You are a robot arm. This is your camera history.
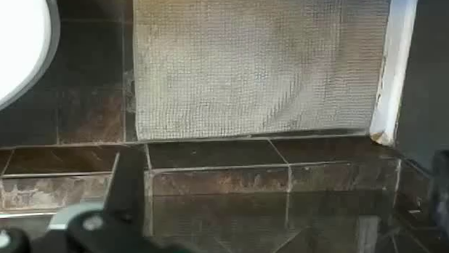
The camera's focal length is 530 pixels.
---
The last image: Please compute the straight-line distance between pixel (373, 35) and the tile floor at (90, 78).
2.2 feet

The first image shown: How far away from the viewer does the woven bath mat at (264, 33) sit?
4.0 feet

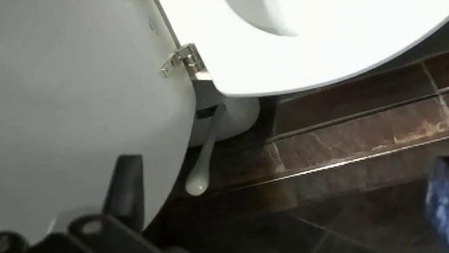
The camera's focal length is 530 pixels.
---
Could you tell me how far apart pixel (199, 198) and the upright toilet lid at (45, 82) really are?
2.1 feet

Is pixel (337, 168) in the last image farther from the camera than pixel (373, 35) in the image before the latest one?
no

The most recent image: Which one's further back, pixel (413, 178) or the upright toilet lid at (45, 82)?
pixel (413, 178)

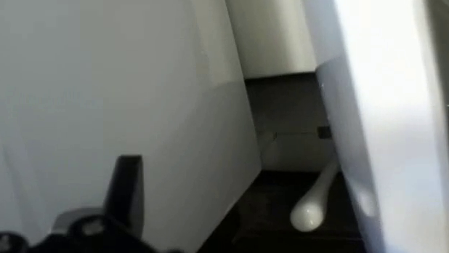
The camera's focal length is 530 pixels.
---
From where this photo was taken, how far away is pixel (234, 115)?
2.0 feet

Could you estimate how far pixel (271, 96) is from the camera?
2.3 feet

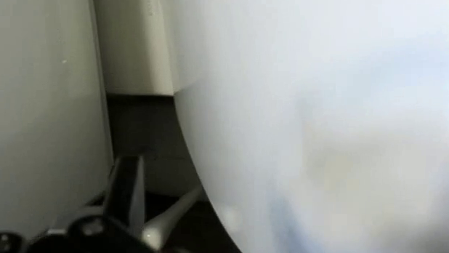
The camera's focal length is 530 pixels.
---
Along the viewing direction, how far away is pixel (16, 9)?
1.5 feet

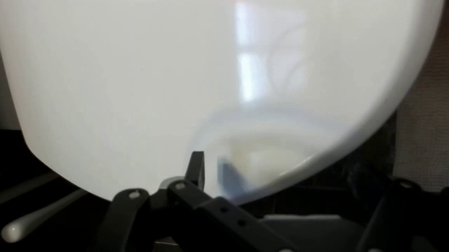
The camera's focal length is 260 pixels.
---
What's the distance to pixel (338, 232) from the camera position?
0.3 feet

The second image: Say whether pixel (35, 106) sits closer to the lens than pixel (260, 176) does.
yes

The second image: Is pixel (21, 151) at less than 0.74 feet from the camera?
no

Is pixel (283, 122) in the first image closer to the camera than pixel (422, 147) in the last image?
no

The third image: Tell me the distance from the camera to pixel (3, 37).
0.9 feet

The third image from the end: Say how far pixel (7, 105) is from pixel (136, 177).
0.5 feet

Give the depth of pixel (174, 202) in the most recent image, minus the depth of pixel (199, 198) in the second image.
-3.3 feet

